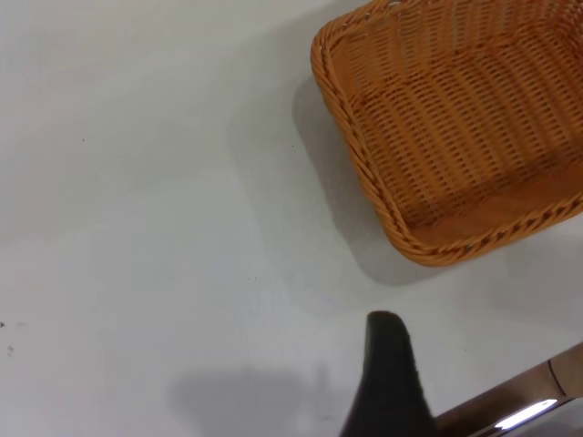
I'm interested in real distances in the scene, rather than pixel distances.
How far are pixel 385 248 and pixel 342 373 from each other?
1.236ft

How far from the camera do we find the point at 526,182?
483mm

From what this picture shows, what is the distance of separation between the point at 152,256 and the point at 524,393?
317 millimetres

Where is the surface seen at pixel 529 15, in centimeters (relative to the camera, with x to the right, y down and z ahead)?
(20.9, -18.9, 50.7)

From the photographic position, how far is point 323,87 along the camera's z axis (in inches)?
15.84

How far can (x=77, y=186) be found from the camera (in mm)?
461

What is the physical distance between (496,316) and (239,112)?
279mm

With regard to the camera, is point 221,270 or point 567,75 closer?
point 221,270

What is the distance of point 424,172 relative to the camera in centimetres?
47.5

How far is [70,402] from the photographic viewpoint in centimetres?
41.9

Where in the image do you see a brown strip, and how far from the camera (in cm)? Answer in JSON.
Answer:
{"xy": [509, 409], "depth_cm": 44.4}

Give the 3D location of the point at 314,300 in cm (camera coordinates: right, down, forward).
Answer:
(1.4, 6.2, 45.4)

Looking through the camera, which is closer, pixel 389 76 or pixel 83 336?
pixel 83 336

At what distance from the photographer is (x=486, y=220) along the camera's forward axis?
42.9 centimetres

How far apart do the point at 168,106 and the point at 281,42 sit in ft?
0.39

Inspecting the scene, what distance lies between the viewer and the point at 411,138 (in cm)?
48.2

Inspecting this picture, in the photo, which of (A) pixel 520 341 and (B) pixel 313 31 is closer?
(A) pixel 520 341

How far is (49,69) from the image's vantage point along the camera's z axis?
484mm
